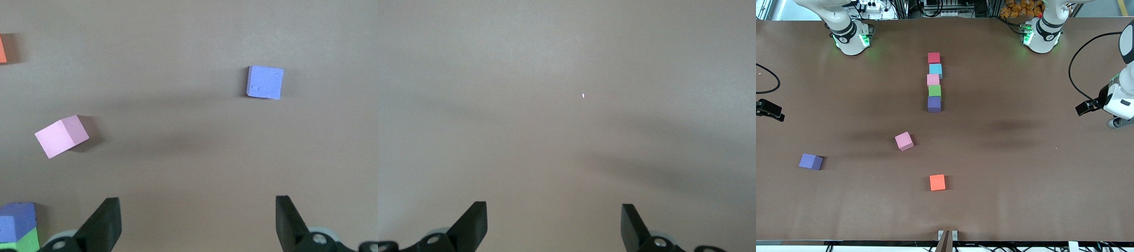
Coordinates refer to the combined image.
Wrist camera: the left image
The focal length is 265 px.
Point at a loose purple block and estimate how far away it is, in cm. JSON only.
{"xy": [264, 81], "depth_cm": 50.2}
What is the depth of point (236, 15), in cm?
54.8
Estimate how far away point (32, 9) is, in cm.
55.5
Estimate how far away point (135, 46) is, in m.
0.560
